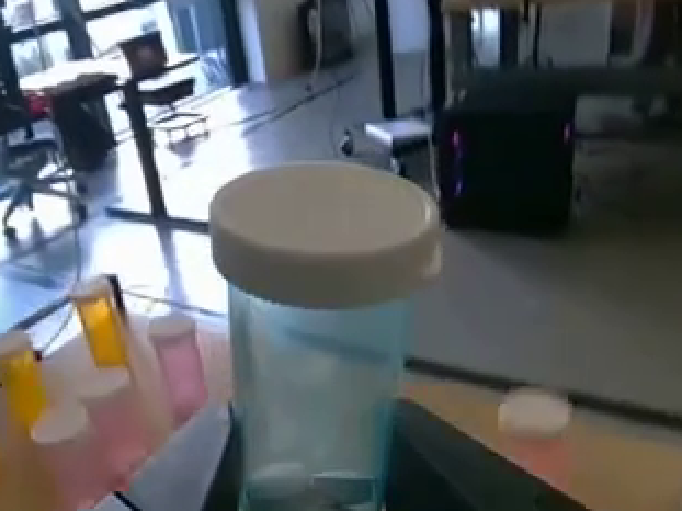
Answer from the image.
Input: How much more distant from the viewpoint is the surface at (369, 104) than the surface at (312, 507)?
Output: 478 cm
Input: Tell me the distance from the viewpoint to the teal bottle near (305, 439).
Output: 9 cm
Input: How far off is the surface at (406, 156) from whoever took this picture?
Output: 375 cm
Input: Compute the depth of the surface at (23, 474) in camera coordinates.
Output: 37 cm
